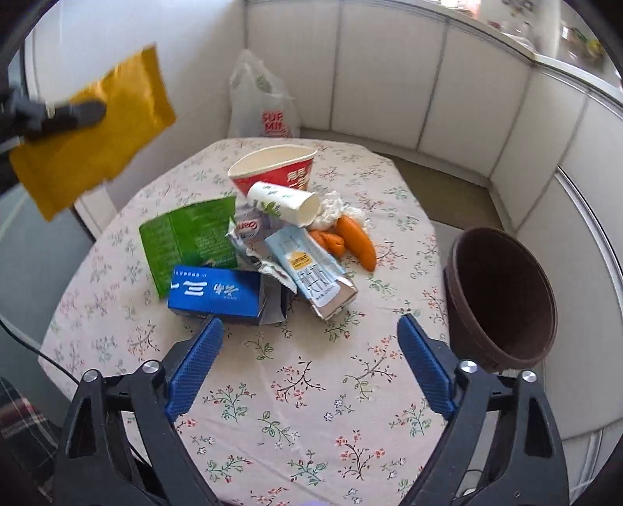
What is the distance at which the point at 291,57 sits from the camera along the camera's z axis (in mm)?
754

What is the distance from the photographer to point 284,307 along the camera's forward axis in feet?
0.884

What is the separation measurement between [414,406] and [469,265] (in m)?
0.324

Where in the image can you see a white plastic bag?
(263, 105)

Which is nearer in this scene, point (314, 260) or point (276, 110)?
point (314, 260)

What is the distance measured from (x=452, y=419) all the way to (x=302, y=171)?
361 millimetres

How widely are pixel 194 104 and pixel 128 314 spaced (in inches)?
28.75

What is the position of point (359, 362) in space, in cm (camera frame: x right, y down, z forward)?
(5.4, 12.3, 25.0)

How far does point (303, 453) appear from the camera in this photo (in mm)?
183

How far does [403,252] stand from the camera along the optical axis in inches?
13.87

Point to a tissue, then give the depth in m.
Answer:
[331,206], 0.348 m

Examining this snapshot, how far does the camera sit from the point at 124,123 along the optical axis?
10.7 centimetres

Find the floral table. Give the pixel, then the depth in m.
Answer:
(304, 393), 0.227 m

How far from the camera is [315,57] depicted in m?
0.738

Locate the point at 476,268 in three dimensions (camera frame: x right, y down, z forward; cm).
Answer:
(34.4, 2.9, 41.5)

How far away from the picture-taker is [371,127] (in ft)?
3.089

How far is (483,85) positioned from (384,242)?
2.999ft

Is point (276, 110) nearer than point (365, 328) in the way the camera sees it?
No

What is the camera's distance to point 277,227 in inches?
12.26

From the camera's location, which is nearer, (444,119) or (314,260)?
(314,260)

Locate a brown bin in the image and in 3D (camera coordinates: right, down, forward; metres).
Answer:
(502, 300), at (0.422, 0.102, 0.399)
